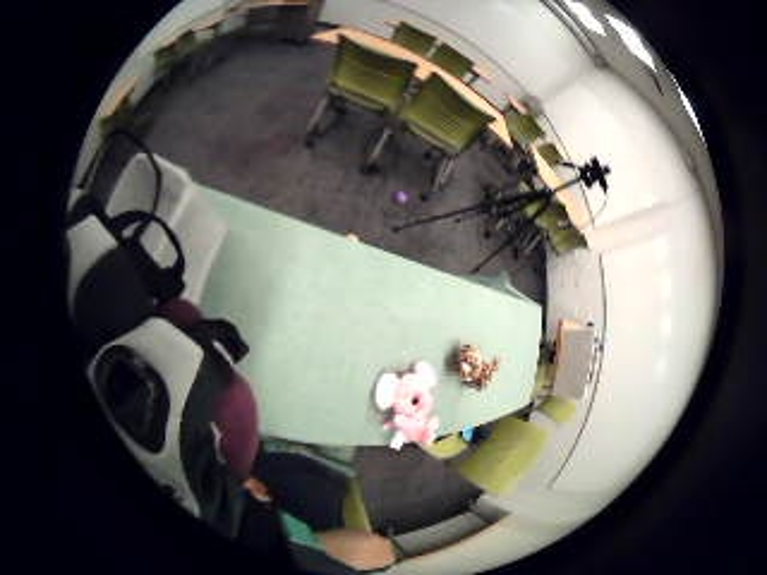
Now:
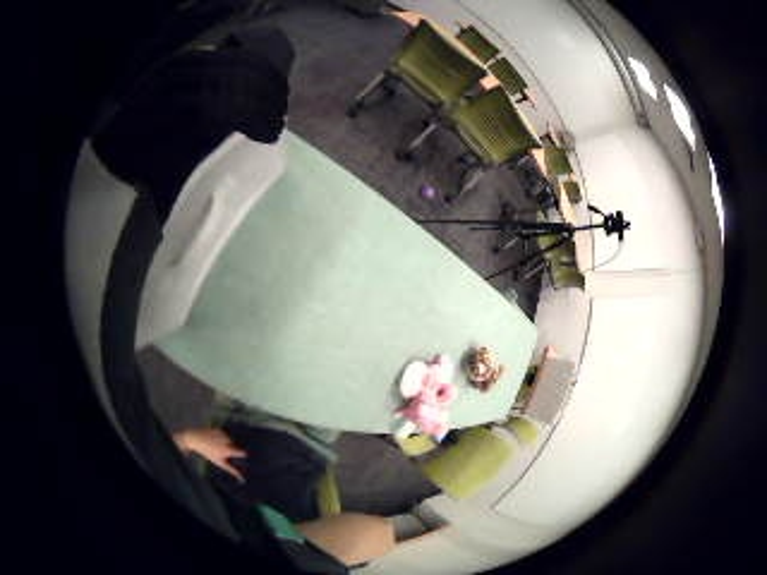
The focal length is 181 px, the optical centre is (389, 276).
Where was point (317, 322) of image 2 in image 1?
[281, 352]
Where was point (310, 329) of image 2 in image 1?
[276, 359]
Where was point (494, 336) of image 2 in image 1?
[482, 328]
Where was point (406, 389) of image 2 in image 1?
[381, 402]
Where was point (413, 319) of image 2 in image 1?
[376, 333]
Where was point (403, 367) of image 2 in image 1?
[375, 381]
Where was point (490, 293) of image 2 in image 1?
[464, 287]
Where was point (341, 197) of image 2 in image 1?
[278, 239]
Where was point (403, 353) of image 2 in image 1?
[374, 367]
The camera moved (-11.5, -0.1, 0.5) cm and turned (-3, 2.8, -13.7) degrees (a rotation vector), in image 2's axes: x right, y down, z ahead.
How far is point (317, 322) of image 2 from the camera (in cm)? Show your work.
In image 1: (281, 352)
Lens distortion: too large to triangulate
Depth ≈ 25.9 cm
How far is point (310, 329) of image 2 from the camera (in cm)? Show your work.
In image 1: (276, 359)
Lens distortion: too large to triangulate
Depth ≈ 25.3 cm
